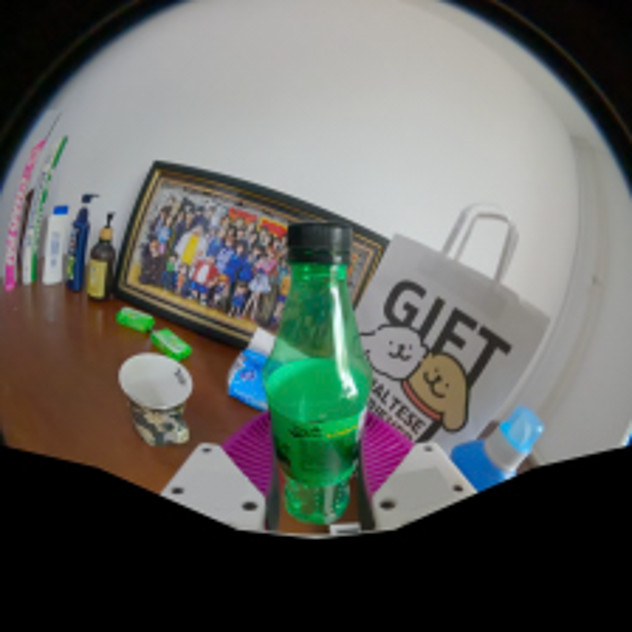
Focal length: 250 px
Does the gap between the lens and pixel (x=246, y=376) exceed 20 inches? nope
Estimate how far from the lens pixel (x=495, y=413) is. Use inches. 9.7 inches or so.
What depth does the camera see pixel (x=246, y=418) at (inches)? Roughly 14.1 inches from the viewpoint.
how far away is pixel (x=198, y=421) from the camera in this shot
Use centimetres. Close to 30.9 centimetres.
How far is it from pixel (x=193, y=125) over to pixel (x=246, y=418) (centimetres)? About 69.1 centimetres, straight-line.
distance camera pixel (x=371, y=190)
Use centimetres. 55.1 centimetres, roughly.
